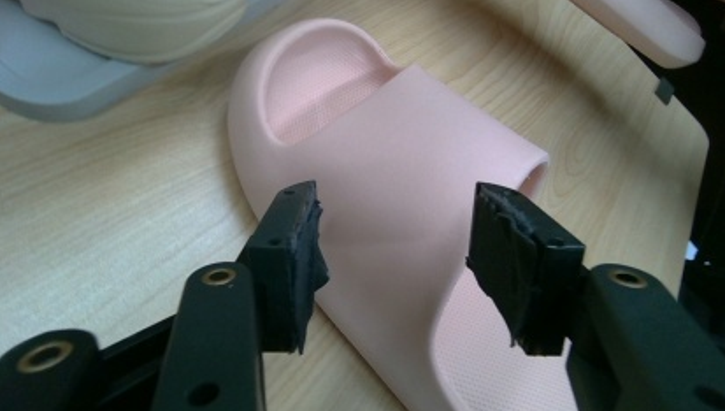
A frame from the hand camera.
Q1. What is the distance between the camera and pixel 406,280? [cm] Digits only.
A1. 13.6

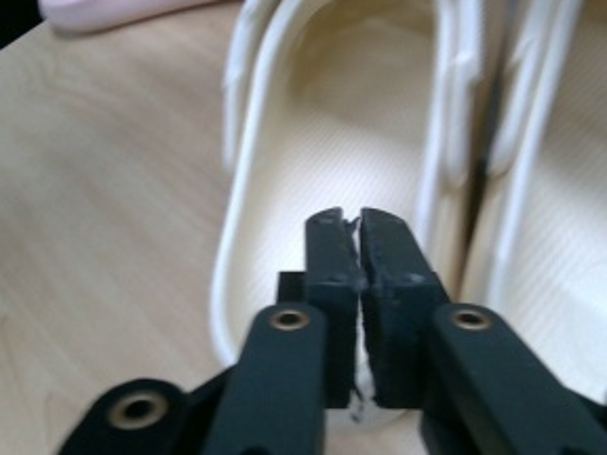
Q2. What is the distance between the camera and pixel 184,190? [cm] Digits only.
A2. 26.2

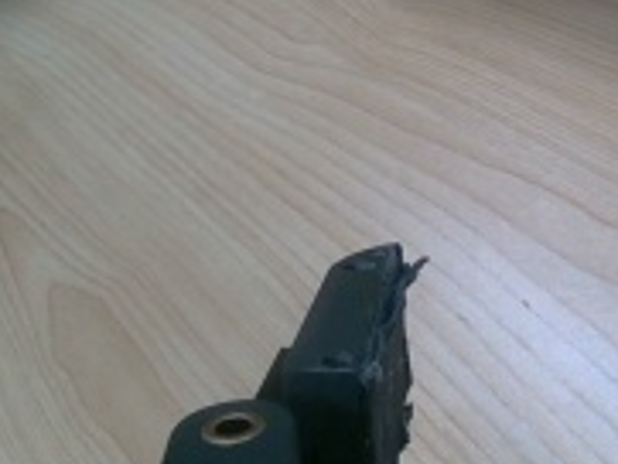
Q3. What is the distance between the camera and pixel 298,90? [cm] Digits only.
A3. 28.7

